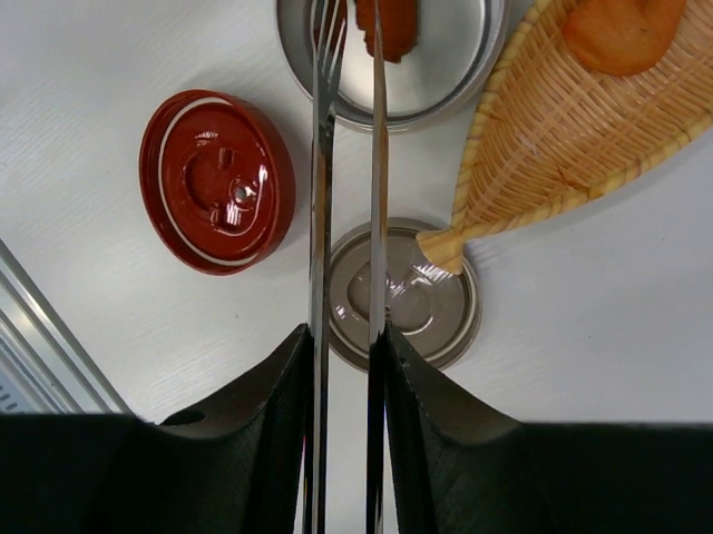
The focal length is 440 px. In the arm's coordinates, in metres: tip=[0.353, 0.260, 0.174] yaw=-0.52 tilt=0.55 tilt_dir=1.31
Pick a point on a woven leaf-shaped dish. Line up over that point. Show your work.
Woven leaf-shaped dish: pixel (560, 134)
Where the gripper would land: (384, 226)
Gap right in the picture ≈ 0.100 m
Gap up in the picture ≈ 0.061 m
Picture right, in the arm's axes = (cos(yaw), sin(yaw)) = (cos(-0.52), sin(-0.52)) = (0.868, -0.497)
Picture up, in the arm's axes = (-sin(yaw), cos(yaw)) = (0.497, 0.868)
Move = gap right × picture right + gap up × picture up = 0.100 × (0.868, -0.497) + 0.061 × (0.497, 0.868) = (0.117, 0.003) m
Goal = tip + move = (0.353, 0.260) + (0.117, 0.003) = (0.470, 0.263) m
Length of the move = √(0.117² + 0.003²) = 0.117 m
Already lined up (within 0.02 m)? 0.117 ≥ 0.02, so no
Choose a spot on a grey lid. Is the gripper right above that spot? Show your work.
Grey lid: pixel (435, 305)
Where the gripper would land: (384, 226)
Gap right in the picture ≈ 0.036 m
Gap up in the picture ≈ -0.054 m
Picture right, in the arm's axes = (cos(yaw), sin(yaw)) = (cos(-0.52), sin(-0.52)) = (0.868, -0.497)
Picture up, in the arm's axes = (-sin(yaw), cos(yaw)) = (0.497, 0.868)
Move = gap right × picture right + gap up × picture up = 0.036 × (0.868, -0.497) + (-0.054) × (0.497, 0.868) = (0.004, -0.065) m
Goal = tip + move = (0.353, 0.260) + (0.004, -0.065) = (0.357, 0.195) m
Length of the move = √(0.004² + (-0.065)²) = 0.065 m
Lined up (within 0.02 m)? 0.065 ≥ 0.02, so no
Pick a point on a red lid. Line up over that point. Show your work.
Red lid: pixel (216, 175)
Where the gripper would land: (384, 226)
Gap right in the picture ≈ -0.112 m
Gap up in the picture ≈ 0.031 m
Picture right, in the arm's axes = (cos(yaw), sin(yaw)) = (cos(-0.52), sin(-0.52)) = (0.868, -0.497)
Picture up, in the arm's axes = (-sin(yaw), cos(yaw)) = (0.497, 0.868)
Move = gap right × picture right + gap up × picture up = -0.112 × (0.868, -0.497) + 0.031 × (0.497, 0.868) = (-0.082, 0.083) m
Goal = tip + move = (0.353, 0.260) + (-0.082, 0.083) = (0.271, 0.343) m
Length of the move = √((-0.082)² + 0.083²) = 0.117 m
Already lined up (within 0.02 m)? 0.117 ≥ 0.02, so no
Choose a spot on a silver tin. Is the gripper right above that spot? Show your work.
Silver tin: pixel (447, 69)
Where the gripper would land: (384, 226)
Gap right in the picture ≈ 0.033 m
Gap up in the picture ≈ 0.095 m
Picture right, in the arm's axes = (cos(yaw), sin(yaw)) = (cos(-0.52), sin(-0.52)) = (0.868, -0.497)
Picture up, in the arm's axes = (-sin(yaw), cos(yaw)) = (0.497, 0.868)
Move = gap right × picture right + gap up × picture up = 0.033 × (0.868, -0.497) + 0.095 × (0.497, 0.868) = (0.076, 0.066) m
Goal = tip + move = (0.353, 0.260) + (0.076, 0.066) = (0.429, 0.326) m
Length of the move = √(0.076² + 0.066²) = 0.101 m
Lined up (within 0.02 m)? 0.101 ≥ 0.02, so no
